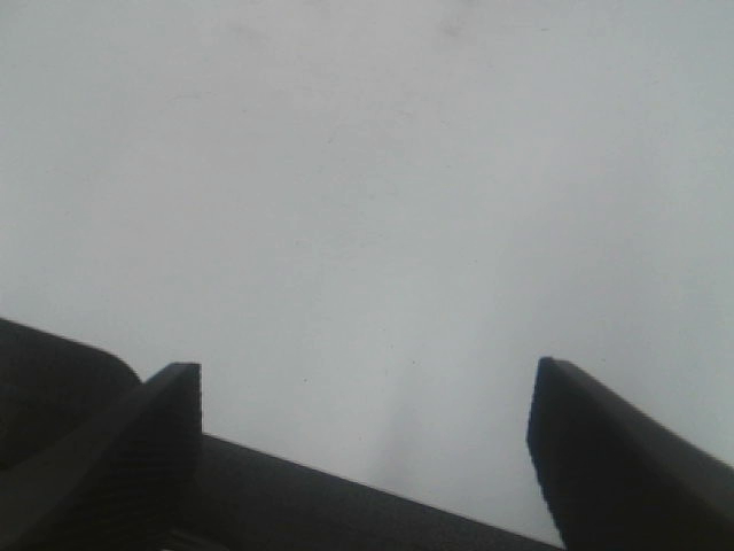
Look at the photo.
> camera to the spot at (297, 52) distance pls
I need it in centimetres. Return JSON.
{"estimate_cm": 39.2}
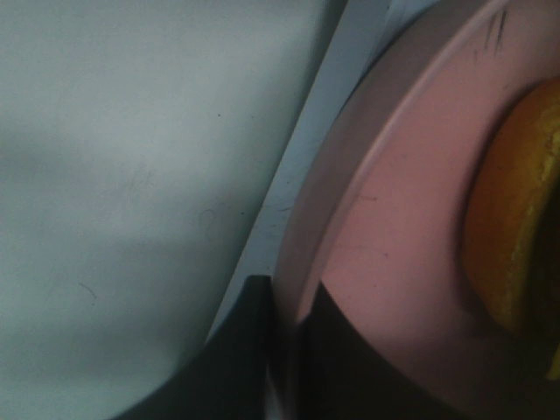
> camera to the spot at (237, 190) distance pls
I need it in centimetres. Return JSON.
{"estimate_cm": 22.0}
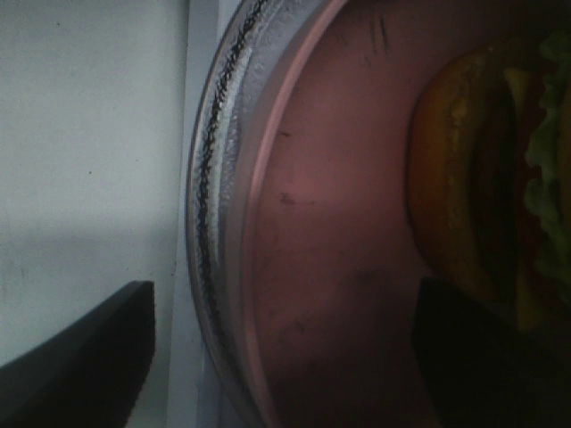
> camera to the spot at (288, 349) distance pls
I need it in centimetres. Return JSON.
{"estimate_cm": 15.2}
